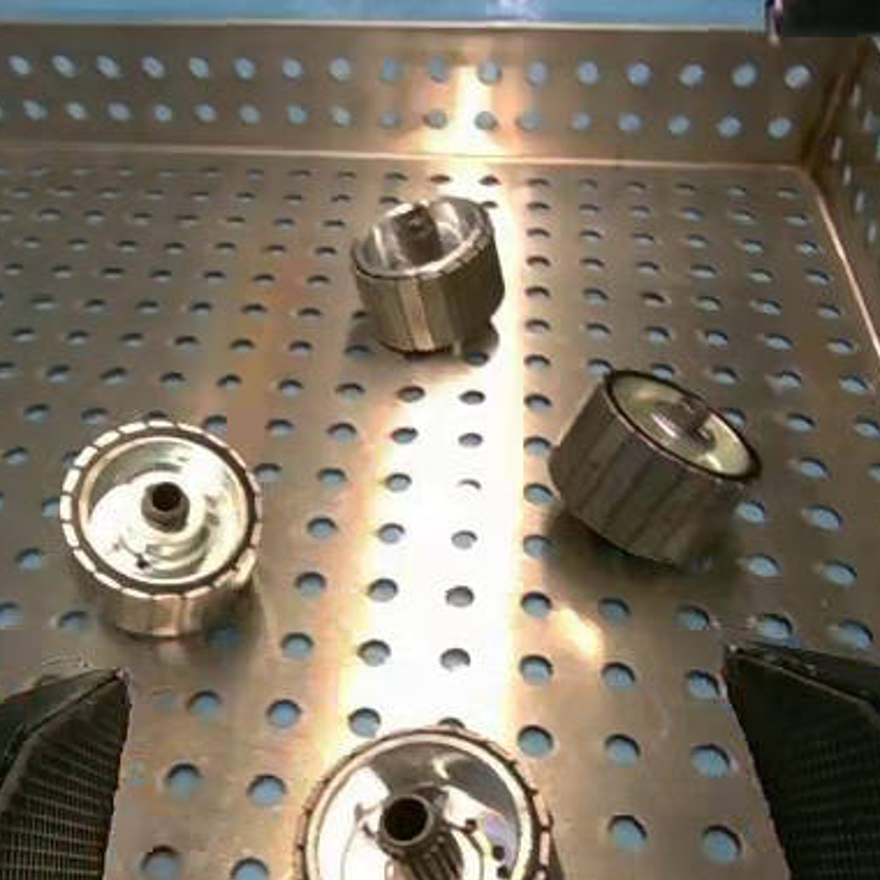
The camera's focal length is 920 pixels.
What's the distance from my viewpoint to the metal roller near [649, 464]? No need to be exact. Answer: 18 centimeters
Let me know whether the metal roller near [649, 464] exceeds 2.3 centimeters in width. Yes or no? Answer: yes
